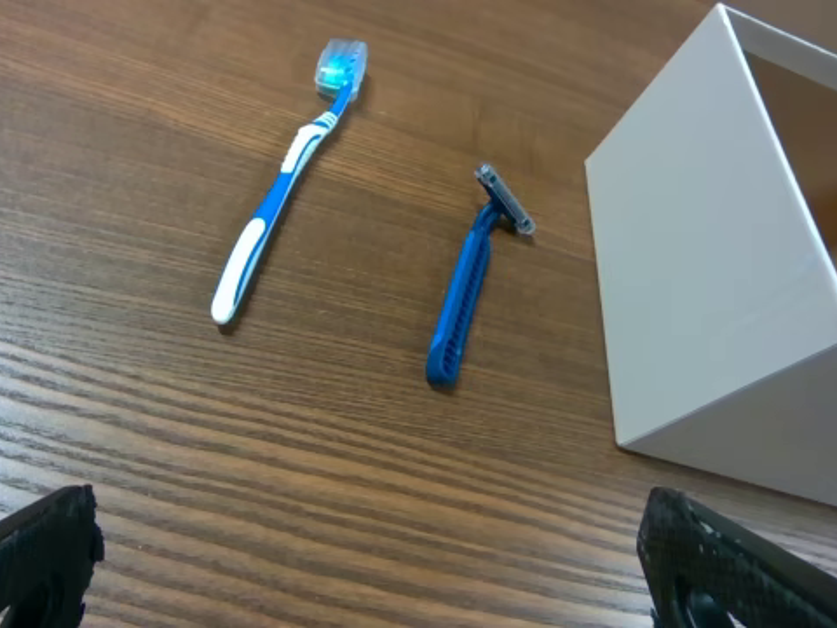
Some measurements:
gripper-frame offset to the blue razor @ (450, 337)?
3.3 cm right / 3.8 cm down / 13.3 cm forward
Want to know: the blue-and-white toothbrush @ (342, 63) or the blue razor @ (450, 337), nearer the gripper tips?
blue razor
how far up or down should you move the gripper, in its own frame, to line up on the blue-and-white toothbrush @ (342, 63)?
6.0 cm up
